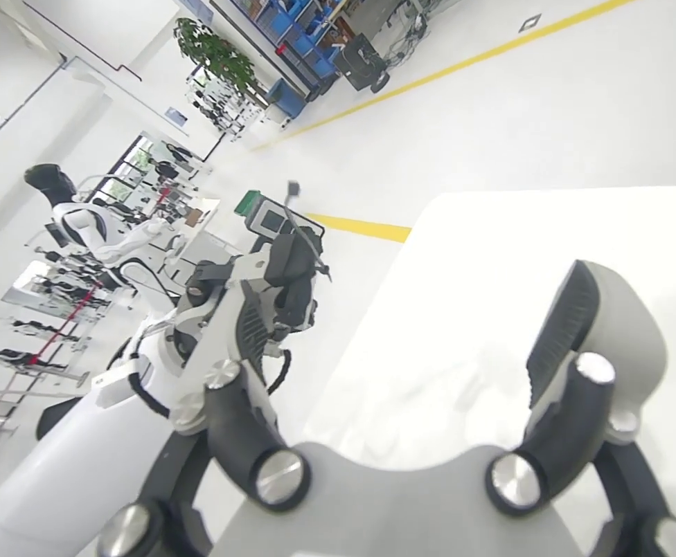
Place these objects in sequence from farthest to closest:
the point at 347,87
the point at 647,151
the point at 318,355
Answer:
1. the point at 347,87
2. the point at 318,355
3. the point at 647,151

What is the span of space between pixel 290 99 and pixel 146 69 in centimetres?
309.3

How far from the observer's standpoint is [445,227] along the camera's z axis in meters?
0.49

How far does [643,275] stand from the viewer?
248mm

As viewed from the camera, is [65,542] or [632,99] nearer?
[65,542]

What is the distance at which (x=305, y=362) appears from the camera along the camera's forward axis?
181.4 centimetres

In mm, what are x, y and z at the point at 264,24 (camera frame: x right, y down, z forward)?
(-954, -3510, 4336)

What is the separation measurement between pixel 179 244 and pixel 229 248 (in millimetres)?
420

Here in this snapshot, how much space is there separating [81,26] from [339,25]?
4.90m

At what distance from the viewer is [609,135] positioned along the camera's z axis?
1.00 metres

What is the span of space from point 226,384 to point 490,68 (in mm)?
2499

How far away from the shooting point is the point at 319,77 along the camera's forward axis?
4621mm

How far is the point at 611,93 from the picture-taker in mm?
1069

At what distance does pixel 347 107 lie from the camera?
11.889 feet

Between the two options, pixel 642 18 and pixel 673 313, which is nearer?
pixel 673 313

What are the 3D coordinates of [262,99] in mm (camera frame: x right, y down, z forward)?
(-1186, -2982, 5280)

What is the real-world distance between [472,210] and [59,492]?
54.4cm

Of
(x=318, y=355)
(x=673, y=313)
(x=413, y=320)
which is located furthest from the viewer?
(x=318, y=355)

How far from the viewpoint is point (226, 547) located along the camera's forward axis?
58mm

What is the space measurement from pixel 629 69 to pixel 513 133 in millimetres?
512

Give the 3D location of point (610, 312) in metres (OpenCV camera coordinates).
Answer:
(0.069, 0.009, 0.066)

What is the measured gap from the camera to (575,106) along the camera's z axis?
118.1cm

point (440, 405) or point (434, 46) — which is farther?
point (434, 46)
